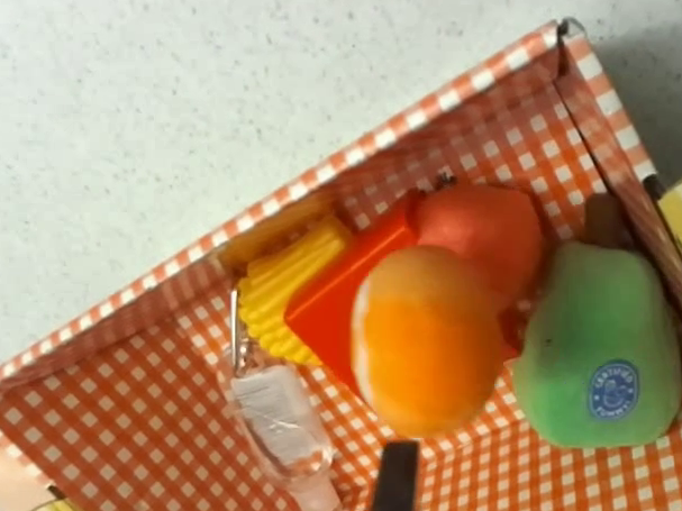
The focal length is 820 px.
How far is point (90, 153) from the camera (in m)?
0.360
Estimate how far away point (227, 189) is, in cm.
35.8
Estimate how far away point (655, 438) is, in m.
0.320
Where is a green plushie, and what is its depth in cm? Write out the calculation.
Pixel: (598, 365)
Edge pixels: (597, 247), (597, 447)
Size in pixels = 447 - 247 = 200 px
True size ~ 7.5 cm
Depth = focal length * true size / size in pixels = 820 * 7.5 / 200 = 30.8 cm
